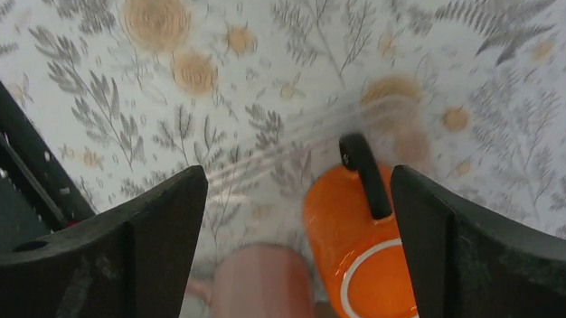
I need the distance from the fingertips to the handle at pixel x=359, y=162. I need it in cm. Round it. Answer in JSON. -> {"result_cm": 11}
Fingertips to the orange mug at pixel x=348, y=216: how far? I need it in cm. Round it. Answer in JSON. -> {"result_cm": 11}
